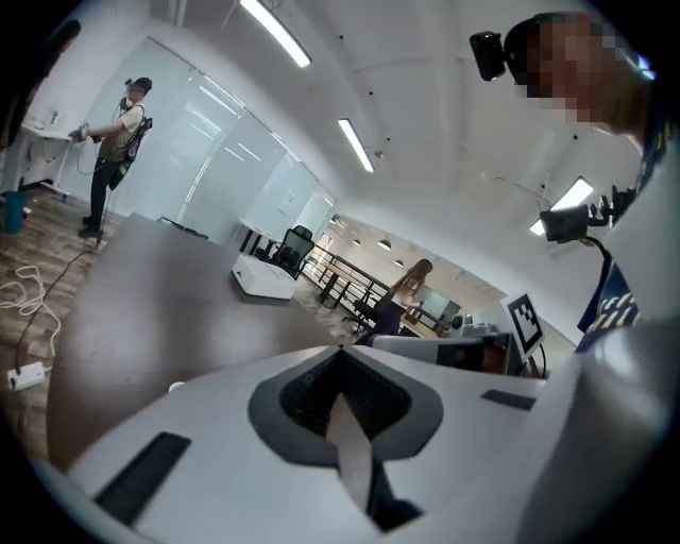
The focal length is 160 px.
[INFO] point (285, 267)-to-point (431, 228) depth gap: 2.8 ft.
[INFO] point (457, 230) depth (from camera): 10.0 ft.
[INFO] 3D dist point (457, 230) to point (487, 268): 3.4 ft.
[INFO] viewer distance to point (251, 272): 1.9 ft.
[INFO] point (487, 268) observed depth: 8.8 ft.
